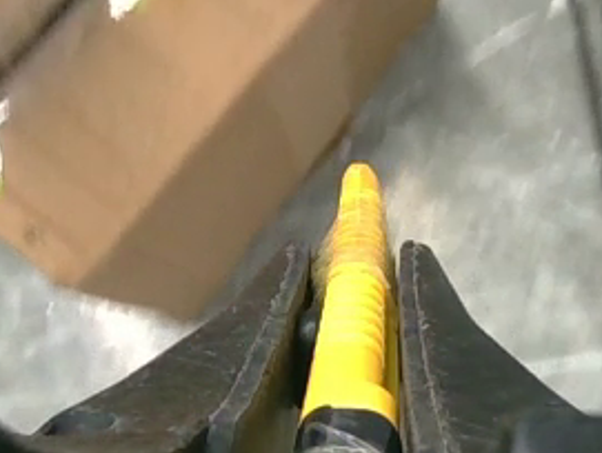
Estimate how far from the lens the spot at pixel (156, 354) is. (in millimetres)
About 502 mm.

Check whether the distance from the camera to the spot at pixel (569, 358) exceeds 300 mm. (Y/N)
Y

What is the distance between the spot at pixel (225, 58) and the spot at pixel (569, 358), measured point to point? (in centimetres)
The distance is about 25.6 cm.

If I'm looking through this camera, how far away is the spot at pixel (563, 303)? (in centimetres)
About 47.2 cm from the camera.

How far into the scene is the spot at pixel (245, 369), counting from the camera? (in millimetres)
It's 93 mm away.

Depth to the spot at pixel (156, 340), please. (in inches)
Maybe 19.8 in.

